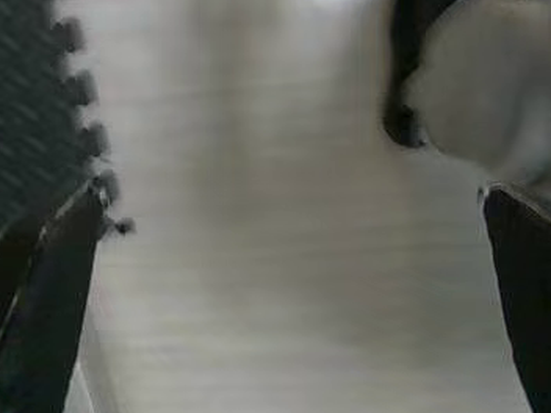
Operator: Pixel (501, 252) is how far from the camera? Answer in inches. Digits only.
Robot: 4
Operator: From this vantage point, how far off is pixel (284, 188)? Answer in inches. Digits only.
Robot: 25
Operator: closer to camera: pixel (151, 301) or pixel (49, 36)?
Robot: pixel (49, 36)
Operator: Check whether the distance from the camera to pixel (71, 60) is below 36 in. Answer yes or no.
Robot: Yes
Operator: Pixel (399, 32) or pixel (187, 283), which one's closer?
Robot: pixel (399, 32)
